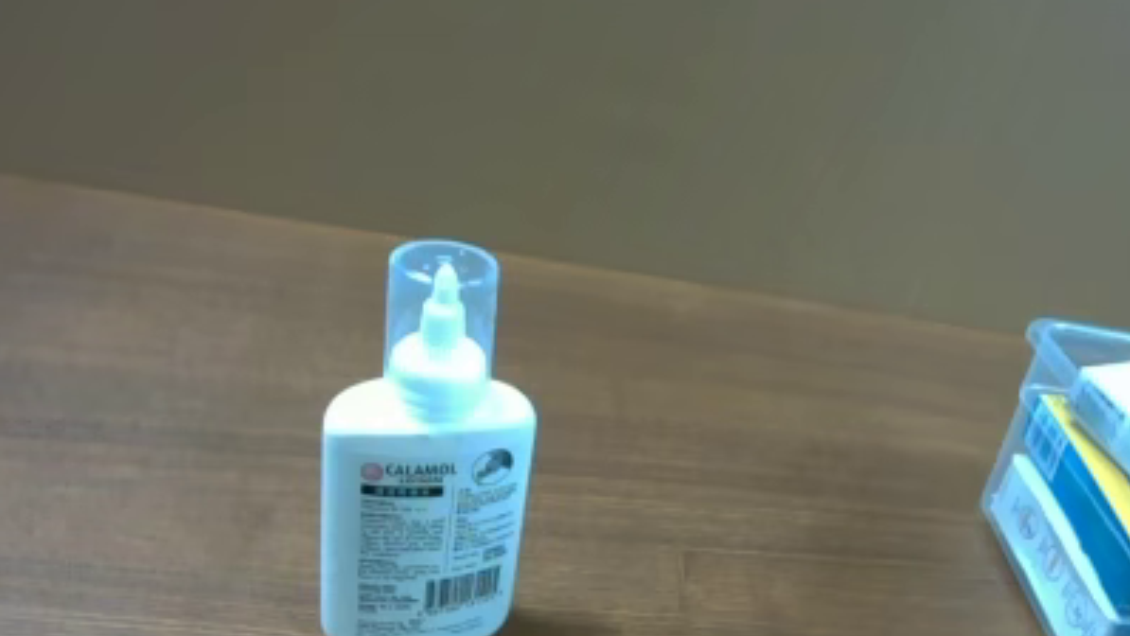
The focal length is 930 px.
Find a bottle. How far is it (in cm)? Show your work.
Location: (427, 427)
Edges: (325, 451), (532, 451)
Size in pixels = 532 - 325 = 207 px
Physical size ≈ 6.0 cm
Distance = focal length · physical size / size in pixels = 930 · 6.0 / 207 = 27.0 cm
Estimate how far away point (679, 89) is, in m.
0.568
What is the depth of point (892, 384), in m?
0.570
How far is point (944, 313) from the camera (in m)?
0.668
